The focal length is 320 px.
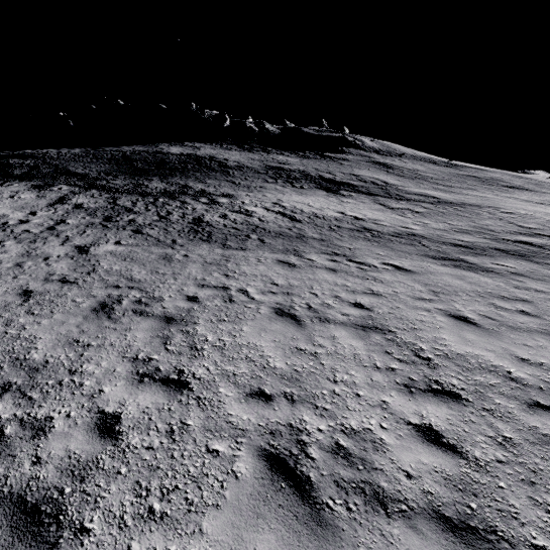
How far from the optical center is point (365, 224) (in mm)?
18634

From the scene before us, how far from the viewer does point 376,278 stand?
33.2ft

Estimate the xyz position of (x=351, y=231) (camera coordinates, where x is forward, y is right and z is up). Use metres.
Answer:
(16.59, 3.93, 2.21)

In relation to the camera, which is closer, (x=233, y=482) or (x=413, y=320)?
(x=233, y=482)

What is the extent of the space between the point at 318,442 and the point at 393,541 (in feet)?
4.03

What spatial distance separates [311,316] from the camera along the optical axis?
23.9ft

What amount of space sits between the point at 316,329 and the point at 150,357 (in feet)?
10.6

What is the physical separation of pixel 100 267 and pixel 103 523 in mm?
8468

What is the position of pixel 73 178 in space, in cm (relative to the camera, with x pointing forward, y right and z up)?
(2894, -1781, 852)

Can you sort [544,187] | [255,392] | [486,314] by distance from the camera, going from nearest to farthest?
[255,392]
[486,314]
[544,187]

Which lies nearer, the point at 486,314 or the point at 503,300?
the point at 486,314

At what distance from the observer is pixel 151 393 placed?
15.3ft

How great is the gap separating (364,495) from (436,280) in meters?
8.34

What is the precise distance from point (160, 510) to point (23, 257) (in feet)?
36.2

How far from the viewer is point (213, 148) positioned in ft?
162

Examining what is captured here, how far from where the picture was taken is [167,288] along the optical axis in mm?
8634

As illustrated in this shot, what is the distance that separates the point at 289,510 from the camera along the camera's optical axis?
122 inches

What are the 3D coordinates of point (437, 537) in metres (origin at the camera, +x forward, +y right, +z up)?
(2.89, 1.50, -2.42)

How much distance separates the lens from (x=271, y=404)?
4509 mm

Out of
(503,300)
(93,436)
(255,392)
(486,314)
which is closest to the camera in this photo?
(93,436)

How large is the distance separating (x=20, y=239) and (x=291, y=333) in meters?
12.7

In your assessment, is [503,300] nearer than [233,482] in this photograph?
No

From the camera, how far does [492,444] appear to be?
3946 millimetres
